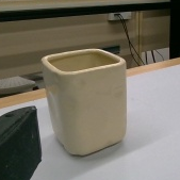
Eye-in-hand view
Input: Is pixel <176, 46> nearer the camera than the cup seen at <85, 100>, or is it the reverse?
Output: the cup seen at <85, 100>
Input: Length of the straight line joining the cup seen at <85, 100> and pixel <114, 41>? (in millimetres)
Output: about 1487 millimetres
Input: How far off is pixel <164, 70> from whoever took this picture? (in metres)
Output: about 0.544 metres
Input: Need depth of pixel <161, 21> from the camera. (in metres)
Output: about 1.811 metres
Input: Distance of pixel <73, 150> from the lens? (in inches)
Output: about 10.9 inches
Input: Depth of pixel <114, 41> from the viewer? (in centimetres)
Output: about 168.4 centimetres
